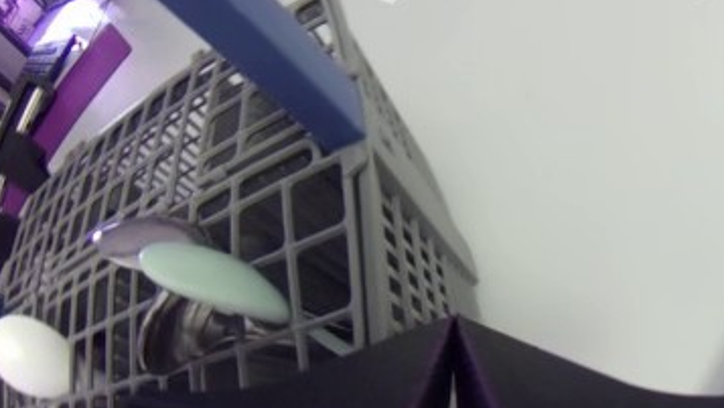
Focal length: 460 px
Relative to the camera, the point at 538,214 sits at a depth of 0.21 m.
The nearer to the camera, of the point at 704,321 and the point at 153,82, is the point at 704,321.
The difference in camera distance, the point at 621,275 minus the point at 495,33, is -0.10 m.
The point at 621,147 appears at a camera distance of 0.20 m.
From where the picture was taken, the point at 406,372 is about 0.07 m away.
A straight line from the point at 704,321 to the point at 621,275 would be 0.04 m long.
